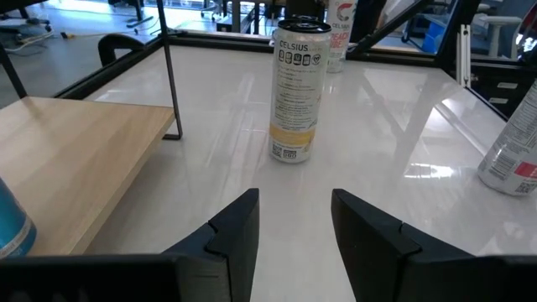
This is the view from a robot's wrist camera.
**Question:** What's the sideways correction so the jaws line up with the blue can at pixel (18, 227)?
**Answer:** 0.157 meters left

**Question:** Is the white can at pixel (508, 166) left or right of the gripper, and by how much?
**Answer:** 0.264 meters right

**Question:** how far do I still have to push forward to be even with the blue can at pixel (18, 227)
**Answer:** 0.035 meters

**Question:** you need to point at the blue can at pixel (18, 227) - up or down in your camera picture?
**Answer:** down

**Question:** What's the distance from my viewpoint to the white can at pixel (508, 166)?
**Answer:** 0.311 meters

